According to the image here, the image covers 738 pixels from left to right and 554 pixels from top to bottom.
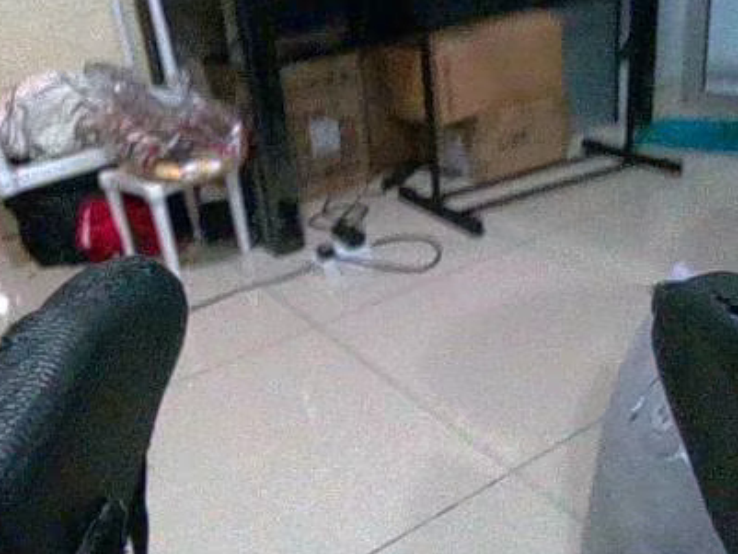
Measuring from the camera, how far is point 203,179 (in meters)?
1.652

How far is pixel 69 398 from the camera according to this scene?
0.222 feet

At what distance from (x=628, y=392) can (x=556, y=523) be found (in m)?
0.316

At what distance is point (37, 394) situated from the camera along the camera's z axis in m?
0.066

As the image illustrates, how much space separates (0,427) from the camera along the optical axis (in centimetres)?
6.2

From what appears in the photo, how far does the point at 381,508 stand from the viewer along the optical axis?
1.027 metres

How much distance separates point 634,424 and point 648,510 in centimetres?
7.8

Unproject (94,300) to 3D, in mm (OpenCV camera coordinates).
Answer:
(-29, 3, 79)

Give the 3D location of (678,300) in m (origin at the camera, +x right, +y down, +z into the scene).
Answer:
(0.037, 0.003, 0.091)

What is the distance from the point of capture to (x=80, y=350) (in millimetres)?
72

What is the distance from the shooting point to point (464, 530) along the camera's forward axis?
974mm

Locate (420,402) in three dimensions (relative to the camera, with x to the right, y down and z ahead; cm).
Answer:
(8.4, 20.3, 122.9)

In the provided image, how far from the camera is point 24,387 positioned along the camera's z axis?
6.6 cm

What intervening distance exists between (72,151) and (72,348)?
1931 mm

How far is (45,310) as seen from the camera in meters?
0.081

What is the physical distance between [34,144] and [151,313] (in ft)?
6.385
